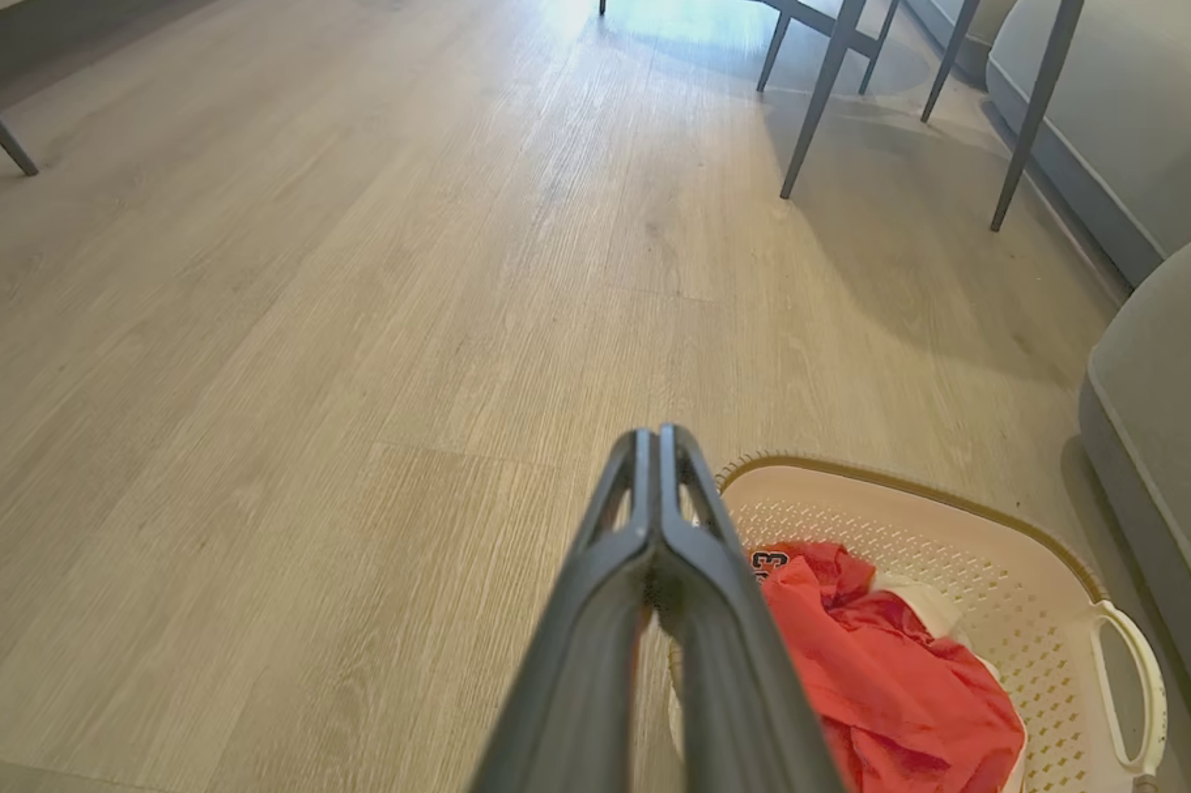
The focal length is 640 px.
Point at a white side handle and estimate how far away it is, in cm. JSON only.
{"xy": [1143, 764], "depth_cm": 35.7}
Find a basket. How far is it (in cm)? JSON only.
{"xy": [934, 538], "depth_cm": 51.6}
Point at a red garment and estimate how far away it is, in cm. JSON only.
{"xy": [911, 702], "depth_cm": 42.8}
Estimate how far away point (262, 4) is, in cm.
138.8
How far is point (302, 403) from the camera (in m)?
0.66
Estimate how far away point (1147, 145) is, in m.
1.01
